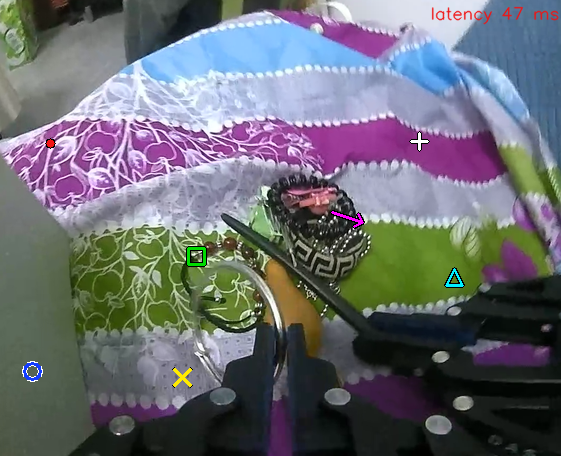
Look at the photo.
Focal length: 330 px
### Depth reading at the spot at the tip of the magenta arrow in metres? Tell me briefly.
Roughly 0.220 m from the viewpoint.

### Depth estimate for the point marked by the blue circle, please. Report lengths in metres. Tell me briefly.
It's 0.088 m away.

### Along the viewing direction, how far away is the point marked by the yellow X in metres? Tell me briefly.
I'd say 0.147 m.

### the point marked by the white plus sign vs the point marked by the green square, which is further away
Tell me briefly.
Farther: the point marked by the white plus sign

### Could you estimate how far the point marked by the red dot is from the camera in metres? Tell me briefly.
About 0.177 m from the camera.

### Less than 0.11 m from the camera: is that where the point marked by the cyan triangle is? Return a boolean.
false

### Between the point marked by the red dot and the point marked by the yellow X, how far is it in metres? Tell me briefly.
It's about 0.174 m.

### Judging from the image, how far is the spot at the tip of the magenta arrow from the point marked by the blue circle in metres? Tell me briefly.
roughly 0.209 m

